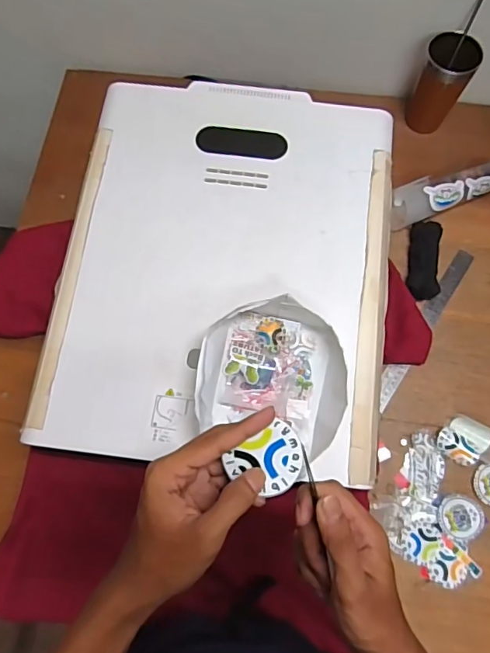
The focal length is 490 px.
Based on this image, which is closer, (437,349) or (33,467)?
(33,467)

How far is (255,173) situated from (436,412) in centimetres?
43.3

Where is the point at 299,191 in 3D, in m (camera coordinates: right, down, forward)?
(0.071, -0.176, 0.636)

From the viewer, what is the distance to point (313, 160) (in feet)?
2.13

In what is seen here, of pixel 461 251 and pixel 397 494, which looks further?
pixel 461 251

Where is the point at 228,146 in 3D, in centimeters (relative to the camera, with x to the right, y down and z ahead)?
(-2.2, -24.4, 66.2)

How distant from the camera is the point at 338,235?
0.62m

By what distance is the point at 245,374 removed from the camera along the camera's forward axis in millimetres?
554

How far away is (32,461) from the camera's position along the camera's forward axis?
0.63 meters

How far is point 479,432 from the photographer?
70.9 cm

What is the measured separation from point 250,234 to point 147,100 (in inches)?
9.82

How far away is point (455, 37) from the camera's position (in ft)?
2.48

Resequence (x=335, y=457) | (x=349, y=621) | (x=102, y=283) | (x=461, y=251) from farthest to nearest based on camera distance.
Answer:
1. (x=461, y=251)
2. (x=102, y=283)
3. (x=335, y=457)
4. (x=349, y=621)

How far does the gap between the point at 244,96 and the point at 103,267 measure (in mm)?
315

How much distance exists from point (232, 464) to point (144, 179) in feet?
1.40

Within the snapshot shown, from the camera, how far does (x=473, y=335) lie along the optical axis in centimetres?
75.8

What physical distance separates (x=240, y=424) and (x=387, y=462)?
0.42 meters

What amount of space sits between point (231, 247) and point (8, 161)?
149.3 cm

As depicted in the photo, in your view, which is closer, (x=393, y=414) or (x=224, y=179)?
(x=224, y=179)

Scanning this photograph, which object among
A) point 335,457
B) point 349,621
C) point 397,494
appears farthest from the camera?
point 397,494

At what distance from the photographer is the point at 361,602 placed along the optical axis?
0.34 metres

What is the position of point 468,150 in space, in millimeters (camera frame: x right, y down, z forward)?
(397, -313, 869)

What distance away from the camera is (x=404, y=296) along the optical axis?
0.74 m
